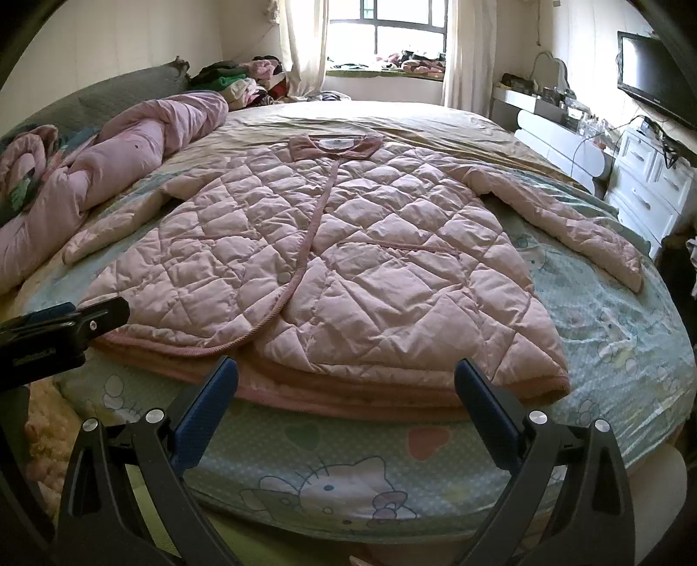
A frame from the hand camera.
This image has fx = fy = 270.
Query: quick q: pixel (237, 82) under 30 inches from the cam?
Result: no
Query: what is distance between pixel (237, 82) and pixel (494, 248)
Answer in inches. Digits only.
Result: 86.5
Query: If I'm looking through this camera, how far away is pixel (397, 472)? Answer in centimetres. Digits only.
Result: 16.3
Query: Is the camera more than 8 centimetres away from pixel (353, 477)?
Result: yes
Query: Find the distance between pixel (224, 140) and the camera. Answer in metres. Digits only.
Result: 0.884
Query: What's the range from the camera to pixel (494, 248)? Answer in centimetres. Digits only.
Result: 26.4
